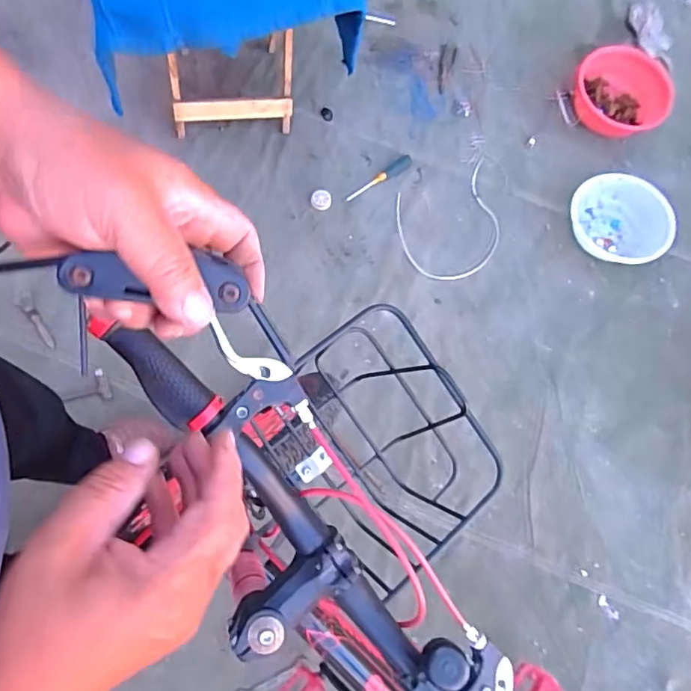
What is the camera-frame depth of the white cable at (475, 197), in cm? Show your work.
Edge pixels: (482, 156), (429, 279)
True size across the line of sight: about 34.1 cm
Apparent size = sqrt((482 - 429)^2 + (279 - 156)^2) = 134 px
Focal length: about 550 px
Distance from the camera = focal length * true size / apparent size = 550 * 34.1 / 134 = 140.0 cm
